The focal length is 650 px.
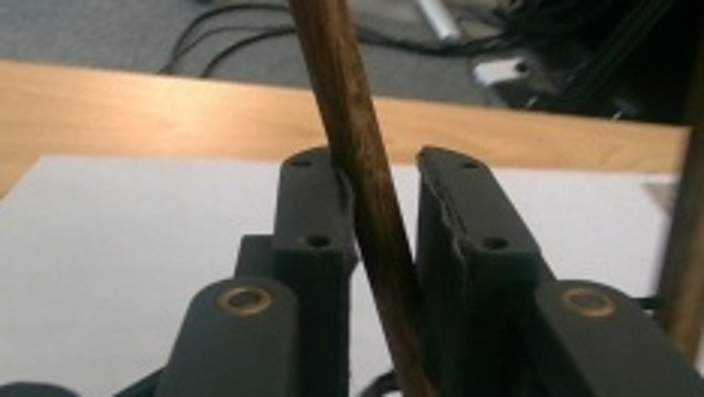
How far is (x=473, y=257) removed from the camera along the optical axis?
8.0 cm

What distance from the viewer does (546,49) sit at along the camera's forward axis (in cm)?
209.4

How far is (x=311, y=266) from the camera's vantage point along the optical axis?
0.259 ft

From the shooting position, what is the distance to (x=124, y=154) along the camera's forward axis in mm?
321

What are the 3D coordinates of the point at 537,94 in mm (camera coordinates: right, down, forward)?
(535, -301, 1911)

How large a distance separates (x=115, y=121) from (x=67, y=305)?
0.126 metres

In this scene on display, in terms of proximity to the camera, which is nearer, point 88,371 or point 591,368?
point 591,368

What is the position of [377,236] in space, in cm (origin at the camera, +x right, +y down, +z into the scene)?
(0.4, 0.6, 10.2)

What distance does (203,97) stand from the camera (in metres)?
0.373

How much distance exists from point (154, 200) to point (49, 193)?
43 millimetres

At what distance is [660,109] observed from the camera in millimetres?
1714

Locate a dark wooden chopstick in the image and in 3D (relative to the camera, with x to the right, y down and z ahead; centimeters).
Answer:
[362, 154], at (0.1, -0.7, 9.9)

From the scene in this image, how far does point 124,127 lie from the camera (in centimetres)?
33.2

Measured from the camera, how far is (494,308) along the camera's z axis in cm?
8.1

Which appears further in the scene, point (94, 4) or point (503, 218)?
point (94, 4)

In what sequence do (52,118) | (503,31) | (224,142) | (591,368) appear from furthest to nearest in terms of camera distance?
(503,31) → (224,142) → (52,118) → (591,368)

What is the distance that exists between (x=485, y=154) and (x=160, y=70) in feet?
3.399

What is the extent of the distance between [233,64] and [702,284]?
4.608 feet
